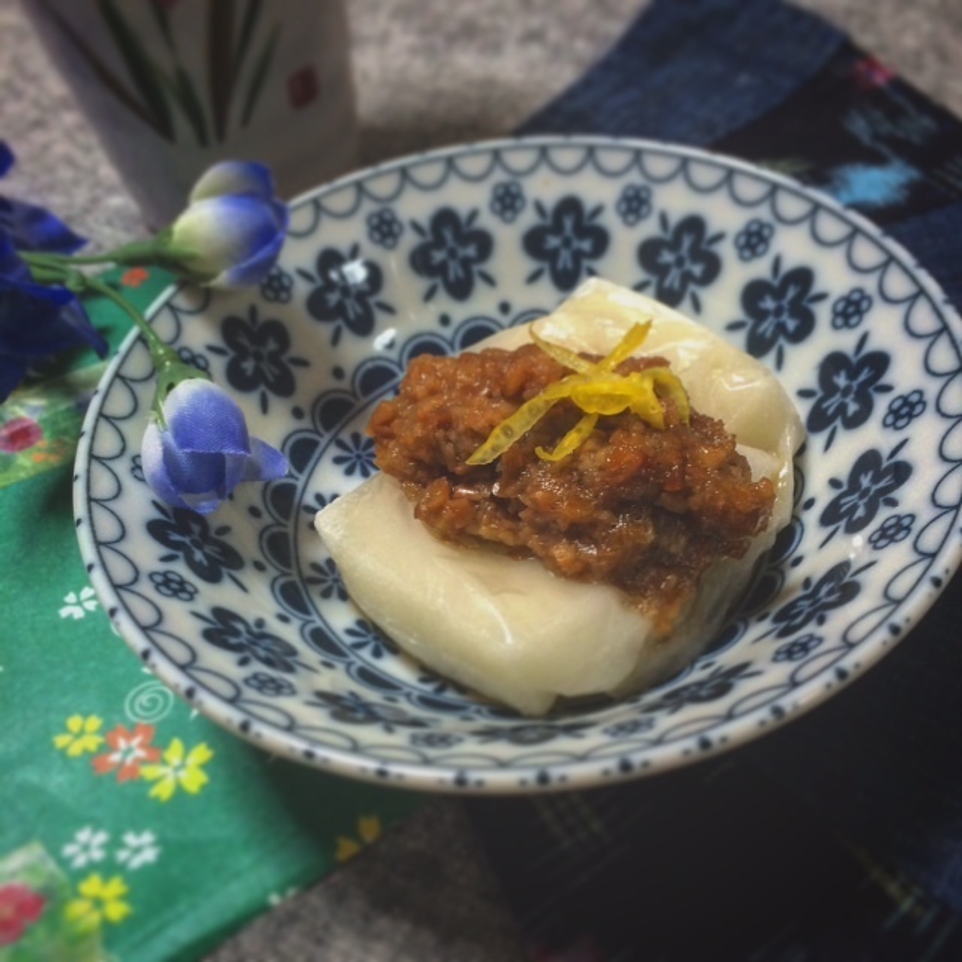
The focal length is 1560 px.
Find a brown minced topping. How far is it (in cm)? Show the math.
Position in the image: (573, 498)
Edges: (375, 414), (750, 537)
Apparent size = √((750 - 375)² + (537 - 414)²) = 395 px
Physical size ≈ 5.9 cm
Distance = focal length × physical size / apparent size = 1560 × 5.9 / 395 = 23.3 cm
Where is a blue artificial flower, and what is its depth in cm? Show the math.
Position in the image: (203, 448)
Edges: (148, 426), (280, 477)
Apparent size = √((280 - 148)² + (477 - 426)²) = 142 px
Physical size ≈ 2.2 cm
Distance = focal length × physical size / apparent size = 1560 × 2.2 / 142 = 24.2 cm
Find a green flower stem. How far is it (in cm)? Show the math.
Position in the image: (104, 289)
Edges: (21, 254), (181, 381)
Apparent size = √((181 - 21)² + (381 - 254)²) = 204 px
Physical size ≈ 3.6 cm
Distance = focal length × physical size / apparent size = 1560 × 3.6 / 204 = 27.5 cm
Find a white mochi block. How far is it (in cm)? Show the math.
Position in the image: (544, 608)
Edges: (418, 657), (770, 373)
Apparent size = √((770 - 418)² + (657 - 373)²) = 452 px
Physical size ≈ 6.8 cm
Distance = focal length × physical size / apparent size = 1560 × 6.8 / 452 = 23.5 cm
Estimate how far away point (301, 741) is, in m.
0.204
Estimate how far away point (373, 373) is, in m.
0.289
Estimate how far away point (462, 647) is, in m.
0.227
